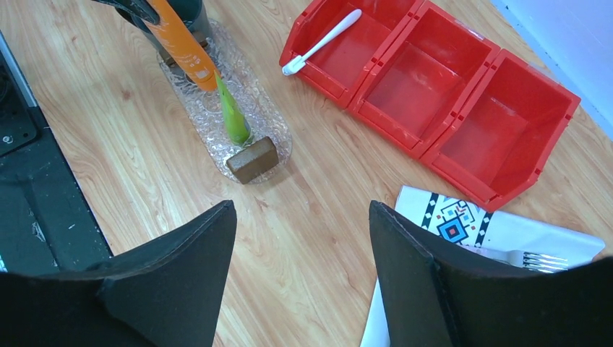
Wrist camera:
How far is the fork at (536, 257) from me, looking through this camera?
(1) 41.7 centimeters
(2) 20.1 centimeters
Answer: 1
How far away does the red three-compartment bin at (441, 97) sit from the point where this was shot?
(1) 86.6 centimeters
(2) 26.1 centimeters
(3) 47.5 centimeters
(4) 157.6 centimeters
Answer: 3
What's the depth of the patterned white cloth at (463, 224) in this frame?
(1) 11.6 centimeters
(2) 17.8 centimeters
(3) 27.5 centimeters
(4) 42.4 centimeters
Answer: 4
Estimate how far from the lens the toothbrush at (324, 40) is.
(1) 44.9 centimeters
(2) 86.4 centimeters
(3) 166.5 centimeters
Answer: 1
